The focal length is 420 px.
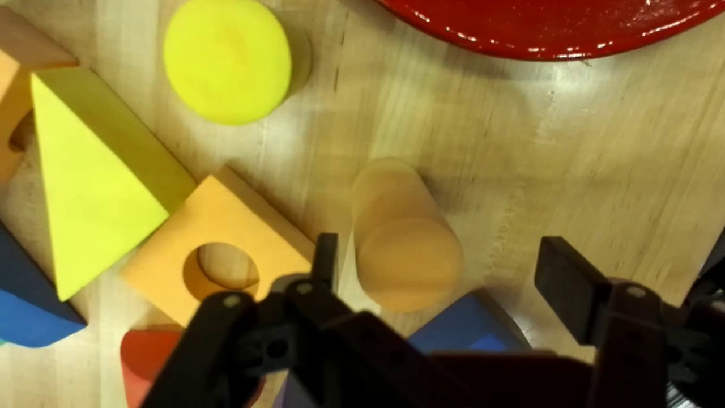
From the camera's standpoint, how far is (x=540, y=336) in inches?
9.97

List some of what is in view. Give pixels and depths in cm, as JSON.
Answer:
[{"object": "yellow triangle", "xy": [97, 186], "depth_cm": 17.3}, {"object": "yellow cylinder", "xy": [226, 62], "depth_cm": 12.2}, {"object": "orange block", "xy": [212, 218], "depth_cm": 19.6}, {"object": "upright tan cylinder", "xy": [410, 267], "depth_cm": 14.5}]

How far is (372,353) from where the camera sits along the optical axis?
0.274 feet

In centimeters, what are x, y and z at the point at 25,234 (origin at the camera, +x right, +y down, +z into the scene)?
(-18.0, 1.6, 22.2)

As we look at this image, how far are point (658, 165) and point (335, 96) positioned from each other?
171 millimetres

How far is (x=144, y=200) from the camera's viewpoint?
17.5 cm

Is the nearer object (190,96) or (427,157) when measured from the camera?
(190,96)

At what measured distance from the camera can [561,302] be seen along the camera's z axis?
0.470 ft

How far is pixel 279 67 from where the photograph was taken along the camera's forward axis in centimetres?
12.4

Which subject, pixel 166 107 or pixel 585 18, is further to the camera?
pixel 166 107

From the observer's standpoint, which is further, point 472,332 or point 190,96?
point 472,332

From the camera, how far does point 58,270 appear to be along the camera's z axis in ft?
0.613

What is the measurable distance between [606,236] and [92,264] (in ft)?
0.854

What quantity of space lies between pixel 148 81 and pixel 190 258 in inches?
3.48

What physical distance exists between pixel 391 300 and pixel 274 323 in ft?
0.167

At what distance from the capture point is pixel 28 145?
0.673 feet

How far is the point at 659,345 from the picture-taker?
88 millimetres

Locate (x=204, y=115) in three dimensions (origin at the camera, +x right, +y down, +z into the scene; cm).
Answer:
(-4.9, -2.7, 12.8)
